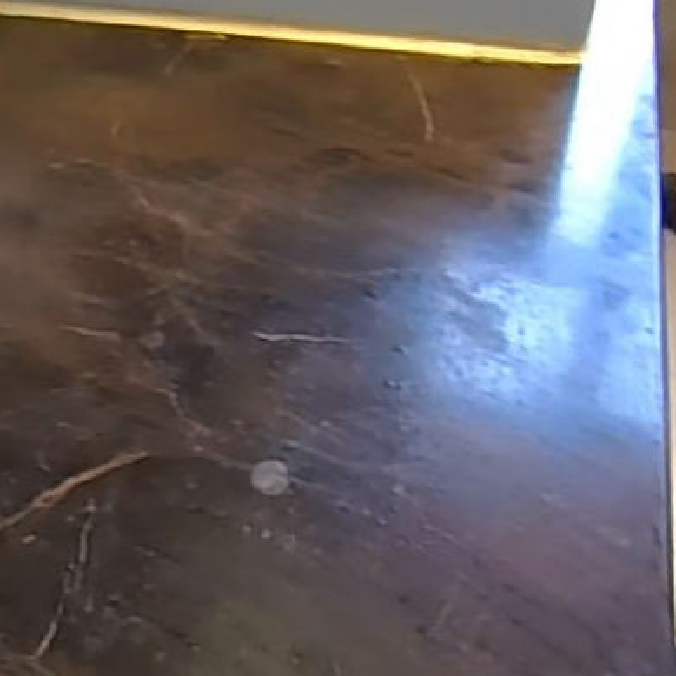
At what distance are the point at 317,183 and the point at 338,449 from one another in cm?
15.2

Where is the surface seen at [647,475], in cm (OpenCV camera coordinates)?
(9.3, 4.2, 31.7)

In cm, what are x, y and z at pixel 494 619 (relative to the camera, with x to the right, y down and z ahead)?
(4.1, 7.6, 27.7)

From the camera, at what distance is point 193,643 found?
0.265m

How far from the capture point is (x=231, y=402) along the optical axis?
13.06 inches

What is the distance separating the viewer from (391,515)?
0.302 m

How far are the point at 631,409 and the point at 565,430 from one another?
0.024 metres

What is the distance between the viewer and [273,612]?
274 millimetres

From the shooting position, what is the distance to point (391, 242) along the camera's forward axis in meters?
0.402

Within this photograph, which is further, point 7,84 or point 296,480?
point 7,84

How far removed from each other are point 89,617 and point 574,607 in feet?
0.436

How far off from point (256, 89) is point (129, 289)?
162 mm

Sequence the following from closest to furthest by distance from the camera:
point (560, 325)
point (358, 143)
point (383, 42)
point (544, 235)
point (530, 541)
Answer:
point (530, 541), point (560, 325), point (544, 235), point (358, 143), point (383, 42)

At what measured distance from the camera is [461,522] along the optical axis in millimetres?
301

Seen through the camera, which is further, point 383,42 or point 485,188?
point 383,42

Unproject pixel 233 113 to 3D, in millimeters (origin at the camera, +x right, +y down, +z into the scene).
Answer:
(-51, -108, 469)

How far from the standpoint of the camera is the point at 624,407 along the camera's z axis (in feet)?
1.106

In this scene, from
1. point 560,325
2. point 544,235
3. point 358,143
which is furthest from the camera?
point 358,143

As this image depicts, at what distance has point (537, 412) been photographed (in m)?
0.336

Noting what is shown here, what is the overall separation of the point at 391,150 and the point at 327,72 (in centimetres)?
7.9

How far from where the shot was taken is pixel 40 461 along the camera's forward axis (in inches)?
12.13

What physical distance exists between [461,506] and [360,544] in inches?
1.35

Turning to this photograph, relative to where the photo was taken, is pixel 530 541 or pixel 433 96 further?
pixel 433 96
